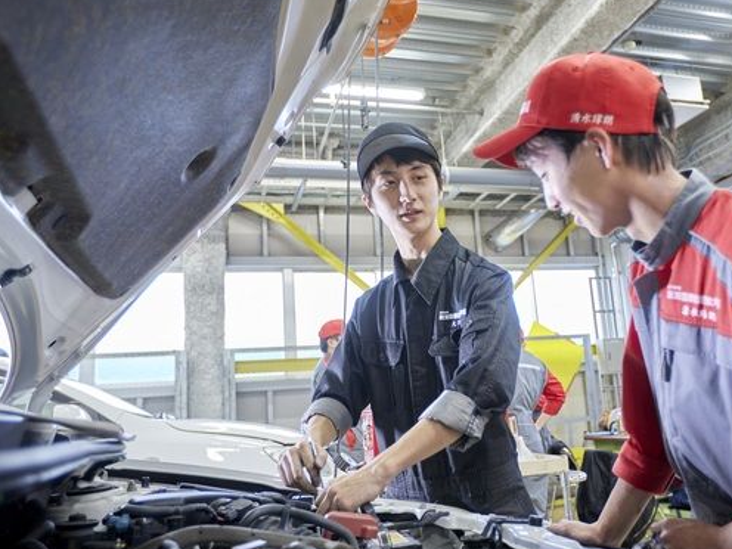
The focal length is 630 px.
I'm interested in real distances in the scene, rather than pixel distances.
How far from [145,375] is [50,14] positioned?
272 inches

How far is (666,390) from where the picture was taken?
1024 millimetres

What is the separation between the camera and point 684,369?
38.1 inches

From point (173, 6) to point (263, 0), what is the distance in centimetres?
14

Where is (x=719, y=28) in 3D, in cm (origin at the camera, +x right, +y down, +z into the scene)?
(305, -212, 519)

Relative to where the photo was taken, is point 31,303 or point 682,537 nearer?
point 682,537

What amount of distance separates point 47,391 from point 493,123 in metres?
4.63

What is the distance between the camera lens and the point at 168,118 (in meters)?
0.87

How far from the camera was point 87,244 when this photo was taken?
1.02 m

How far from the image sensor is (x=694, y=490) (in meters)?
1.03

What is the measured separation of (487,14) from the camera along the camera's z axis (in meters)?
4.82

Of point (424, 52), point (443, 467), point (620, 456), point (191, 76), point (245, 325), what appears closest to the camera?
point (191, 76)

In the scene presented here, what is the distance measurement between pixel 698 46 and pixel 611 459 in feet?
13.0

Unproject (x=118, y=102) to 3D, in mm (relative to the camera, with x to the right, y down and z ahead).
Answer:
(-281, -198, 765)

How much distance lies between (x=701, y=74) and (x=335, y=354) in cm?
574

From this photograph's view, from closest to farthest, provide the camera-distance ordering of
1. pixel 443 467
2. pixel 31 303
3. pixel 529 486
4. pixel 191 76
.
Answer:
pixel 191 76 → pixel 31 303 → pixel 443 467 → pixel 529 486

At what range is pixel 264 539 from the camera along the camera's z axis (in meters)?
0.95

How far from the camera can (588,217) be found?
3.75 feet

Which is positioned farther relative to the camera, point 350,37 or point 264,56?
point 350,37

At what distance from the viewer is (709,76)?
602 centimetres

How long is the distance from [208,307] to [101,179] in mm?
6305

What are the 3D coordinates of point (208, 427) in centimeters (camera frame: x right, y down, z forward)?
(-83, 82, 349)

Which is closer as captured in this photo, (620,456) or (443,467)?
(620,456)
